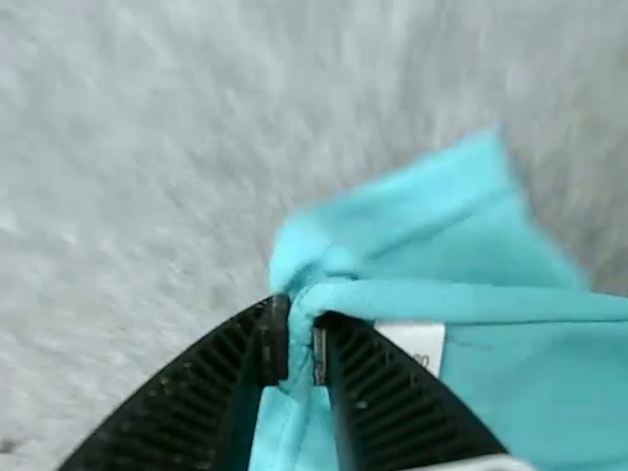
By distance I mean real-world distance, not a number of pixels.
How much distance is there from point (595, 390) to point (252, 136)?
0.454ft

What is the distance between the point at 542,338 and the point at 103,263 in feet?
0.486

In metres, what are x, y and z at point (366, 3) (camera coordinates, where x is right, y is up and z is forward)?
(0.018, 0.080, 0.193)

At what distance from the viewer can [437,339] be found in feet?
0.571

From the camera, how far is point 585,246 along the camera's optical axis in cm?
18.9

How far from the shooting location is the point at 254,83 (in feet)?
0.632

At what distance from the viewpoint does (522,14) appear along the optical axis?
0.630 feet

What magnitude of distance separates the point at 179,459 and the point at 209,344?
1.19 inches

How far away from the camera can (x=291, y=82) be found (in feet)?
0.630

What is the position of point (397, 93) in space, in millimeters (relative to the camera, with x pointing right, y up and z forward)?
(29, 49, 191)

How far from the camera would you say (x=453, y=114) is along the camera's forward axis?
0.192m

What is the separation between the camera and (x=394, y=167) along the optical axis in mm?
193

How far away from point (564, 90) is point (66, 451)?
212 mm

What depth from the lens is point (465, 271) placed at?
0.602 ft
